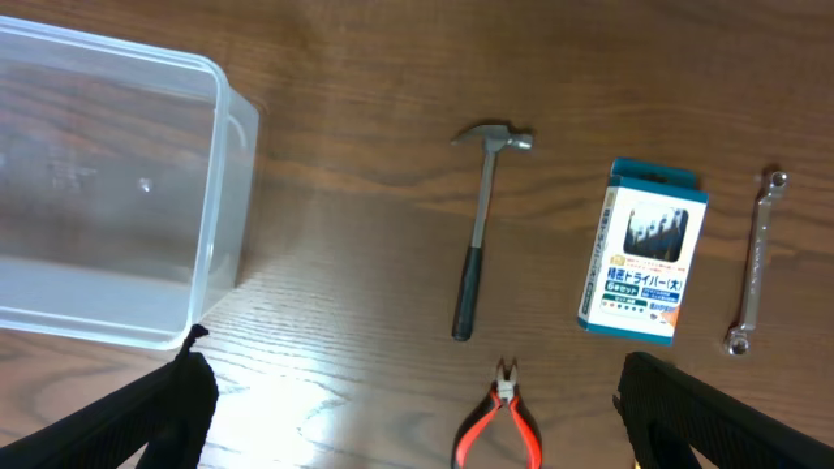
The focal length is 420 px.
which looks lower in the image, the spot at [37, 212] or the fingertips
The fingertips.
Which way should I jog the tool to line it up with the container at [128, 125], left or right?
Left.
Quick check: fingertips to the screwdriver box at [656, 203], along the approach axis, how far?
Approx. 25.3 centimeters.
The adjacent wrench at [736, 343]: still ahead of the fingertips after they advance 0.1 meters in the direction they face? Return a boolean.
True
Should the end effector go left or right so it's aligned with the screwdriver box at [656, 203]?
Right.
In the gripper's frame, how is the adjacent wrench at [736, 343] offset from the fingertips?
29.0 centimeters to the right / 17.6 centimeters down / 23.2 centimeters forward.
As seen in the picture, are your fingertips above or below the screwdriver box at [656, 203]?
Below.
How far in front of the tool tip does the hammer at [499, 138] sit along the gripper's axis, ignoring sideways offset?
Approx. 27.4 centimeters.
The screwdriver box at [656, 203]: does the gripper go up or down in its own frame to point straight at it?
Down.
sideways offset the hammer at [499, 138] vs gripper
6.9 centimeters to the right.
